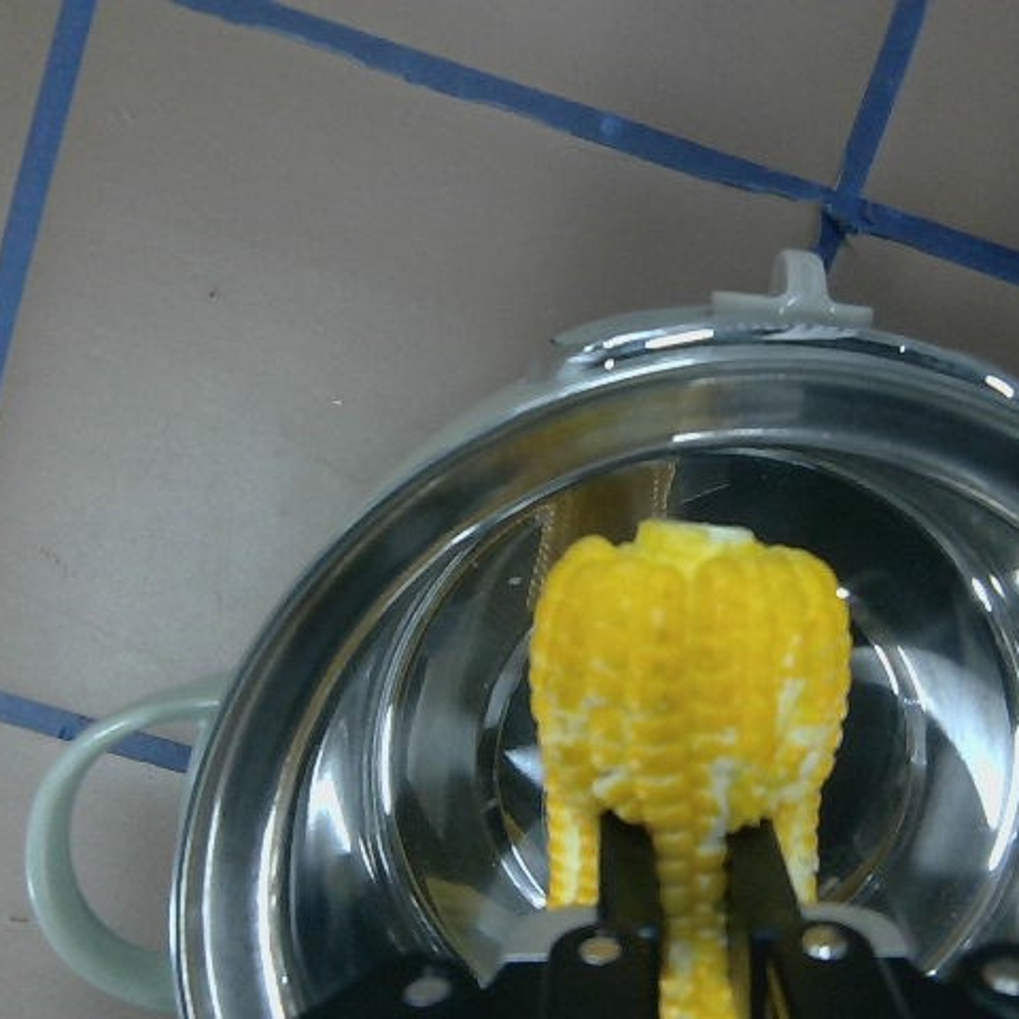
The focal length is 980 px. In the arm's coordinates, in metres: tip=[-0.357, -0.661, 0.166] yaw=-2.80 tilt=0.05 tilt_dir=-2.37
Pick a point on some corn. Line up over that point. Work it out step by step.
Corn: at (691, 646)
Where the gripper would land: (680, 866)
Gap right in the picture ~ 0.000 m
Gap up in the picture ~ 0.040 m
Picture right, in the arm's axes = (cos(yaw), sin(yaw)) = (cos(-2.80), sin(-2.80)) = (-0.942, -0.335)
Picture up, in the arm's axes = (-sin(yaw), cos(yaw)) = (0.335, -0.942)
Move = gap right * picture right + gap up * picture up = 0.000 * (-0.942, -0.335) + 0.040 * (0.335, -0.942) = (0.013, -0.038) m
Target = tip + move = (-0.357, -0.661) + (0.013, -0.038) = (-0.344, -0.699) m
Length of the move = sqrt(0.013**2 + (-0.038)**2) = 0.040 m
Lined up already (within 0.02 m)? 0.040 >= 0.02, so no
